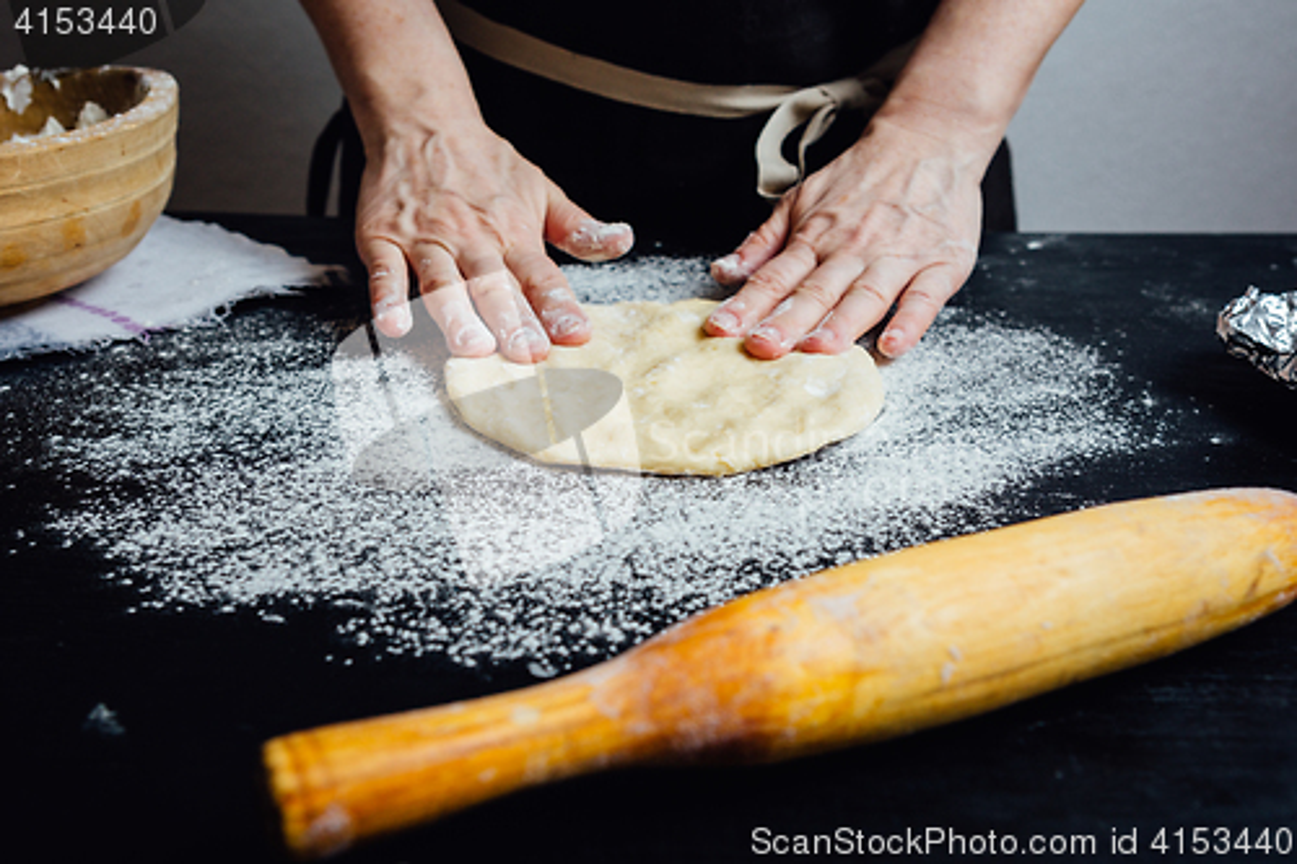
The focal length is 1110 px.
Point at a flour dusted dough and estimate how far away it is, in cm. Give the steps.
Location: (670, 395)
Endpoints: (447, 390), (878, 400)
Size in pixels = sqrt((878 - 447)^2 + (400 - 390)^2) = 431 px
True size ≈ 18.5 cm
Distance from the camera = focal length * true size / size in pixels = 1110 * 18.5 / 431 = 47.6 cm
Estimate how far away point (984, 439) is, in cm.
47.4
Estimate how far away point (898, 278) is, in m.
0.546
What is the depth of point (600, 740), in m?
0.301
